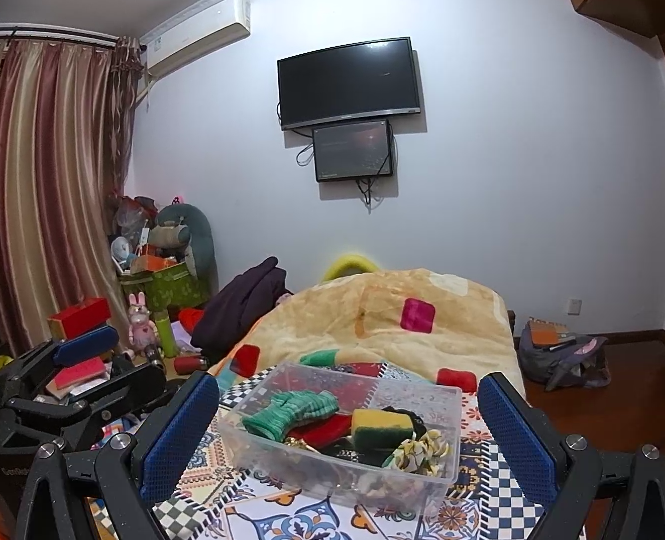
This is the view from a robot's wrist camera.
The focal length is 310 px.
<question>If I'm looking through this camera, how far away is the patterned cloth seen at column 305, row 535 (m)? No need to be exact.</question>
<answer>approx. 0.22m</answer>
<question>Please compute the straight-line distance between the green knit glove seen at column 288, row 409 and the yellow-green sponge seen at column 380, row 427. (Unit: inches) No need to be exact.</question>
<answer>approx. 4in</answer>
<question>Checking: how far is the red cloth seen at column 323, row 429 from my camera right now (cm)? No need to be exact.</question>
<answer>approx. 31cm</answer>
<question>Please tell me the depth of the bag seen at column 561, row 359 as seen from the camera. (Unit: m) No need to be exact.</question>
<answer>approx. 1.06m</answer>
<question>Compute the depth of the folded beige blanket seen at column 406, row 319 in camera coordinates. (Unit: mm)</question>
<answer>approx. 771mm</answer>
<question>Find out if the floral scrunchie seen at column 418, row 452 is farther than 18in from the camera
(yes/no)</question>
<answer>no</answer>
